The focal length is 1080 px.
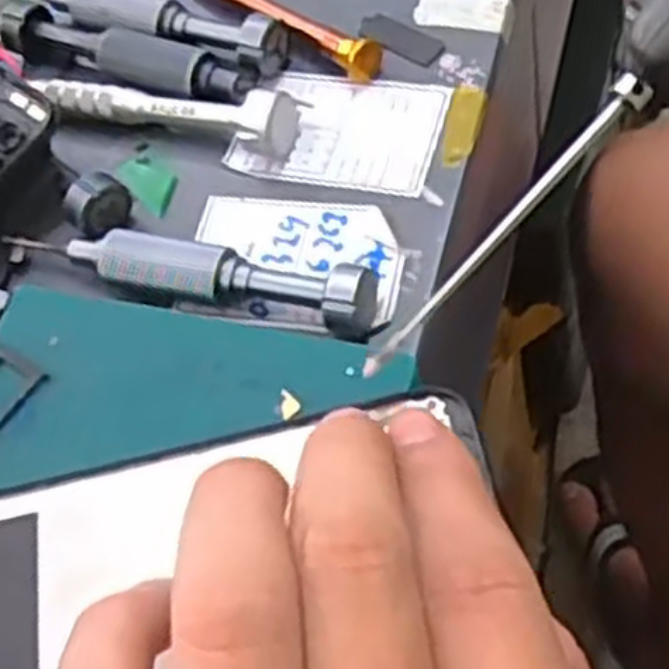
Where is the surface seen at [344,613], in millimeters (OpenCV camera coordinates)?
(2, 43, 169)

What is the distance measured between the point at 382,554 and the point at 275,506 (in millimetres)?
20

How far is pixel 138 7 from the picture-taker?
1.095 feet

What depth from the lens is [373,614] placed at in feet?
0.553

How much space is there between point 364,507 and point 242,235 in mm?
131

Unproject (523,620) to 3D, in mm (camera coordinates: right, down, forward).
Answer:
(31, 46, 178)

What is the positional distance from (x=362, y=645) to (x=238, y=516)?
29 mm

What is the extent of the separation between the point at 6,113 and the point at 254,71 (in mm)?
73

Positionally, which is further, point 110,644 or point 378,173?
point 378,173

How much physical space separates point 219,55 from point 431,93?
6.6 centimetres

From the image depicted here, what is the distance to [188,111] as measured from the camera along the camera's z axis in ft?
1.019

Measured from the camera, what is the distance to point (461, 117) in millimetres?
305

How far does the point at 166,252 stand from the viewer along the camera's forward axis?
0.284m

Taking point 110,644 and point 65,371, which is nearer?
point 110,644

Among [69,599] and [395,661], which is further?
[69,599]

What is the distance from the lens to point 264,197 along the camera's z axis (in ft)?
1.000

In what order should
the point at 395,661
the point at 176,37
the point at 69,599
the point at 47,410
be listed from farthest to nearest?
the point at 176,37 > the point at 47,410 > the point at 69,599 > the point at 395,661

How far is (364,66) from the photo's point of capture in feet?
1.033

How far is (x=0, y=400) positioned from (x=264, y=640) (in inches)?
5.01

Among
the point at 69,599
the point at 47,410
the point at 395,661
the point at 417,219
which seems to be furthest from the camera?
the point at 417,219

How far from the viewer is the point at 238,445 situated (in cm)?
24.0

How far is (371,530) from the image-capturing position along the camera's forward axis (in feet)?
0.587

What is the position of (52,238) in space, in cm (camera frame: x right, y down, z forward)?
(-7.8, -2.7, 30.1)
